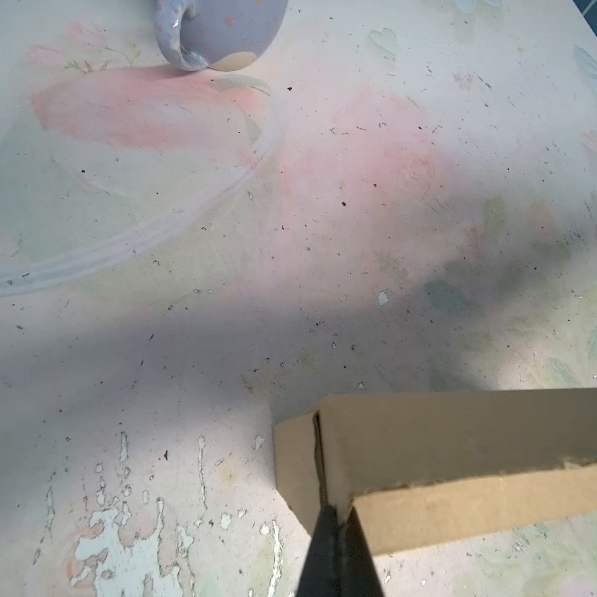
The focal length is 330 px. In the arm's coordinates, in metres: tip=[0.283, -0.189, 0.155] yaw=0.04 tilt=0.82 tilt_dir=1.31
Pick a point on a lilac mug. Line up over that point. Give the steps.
Lilac mug: pixel (210, 34)
Spot straight below the gripper: (265, 473)
Error right in the image ~ -0.063 m
Error up in the image ~ 0.295 m
Image right, in the arm's axes = (cos(yaw), sin(yaw)) = (cos(0.04), sin(0.04)) = (0.999, 0.040)
Image up, in the arm's axes = (-sin(yaw), cos(yaw)) = (-0.040, 0.999)
Move = error right * image right + error up * image up = -0.063 * (0.999, 0.040) + 0.295 * (-0.040, 0.999) = (-0.075, 0.292) m
Target = tip + move = (0.283, -0.189) + (-0.075, 0.292) = (0.208, 0.103) m
Length of the move = sqrt((-0.075)**2 + 0.292**2) = 0.301 m
Lined up before the move (within 0.02 m)? 0.301 >= 0.02, so no
